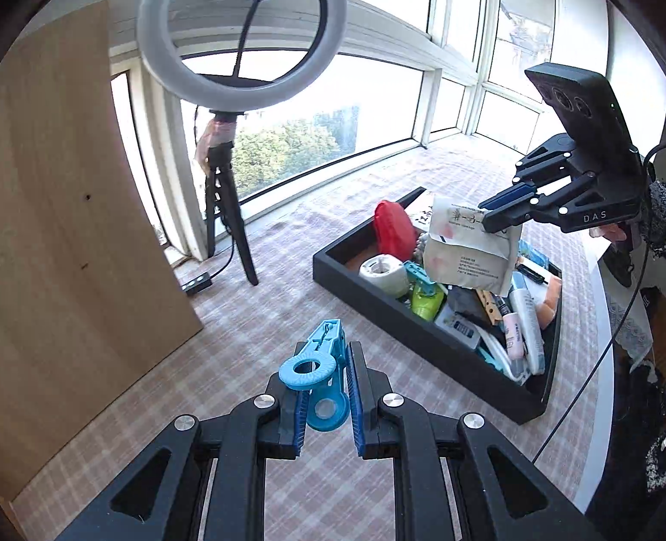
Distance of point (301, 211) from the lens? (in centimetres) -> Seen from the camera, point (301, 211) lies at a depth of 49.3 cm.
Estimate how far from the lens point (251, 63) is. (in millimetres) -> From the viewpoint of this photo, point (251, 63) is 254 mm away.
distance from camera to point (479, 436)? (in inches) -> The camera sees point (479, 436) at a depth of 2.1 in.
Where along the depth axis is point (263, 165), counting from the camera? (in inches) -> Measured from the camera, point (263, 165) is 18.9 in away.
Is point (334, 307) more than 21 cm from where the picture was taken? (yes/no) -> Yes
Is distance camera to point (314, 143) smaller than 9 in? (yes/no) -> No
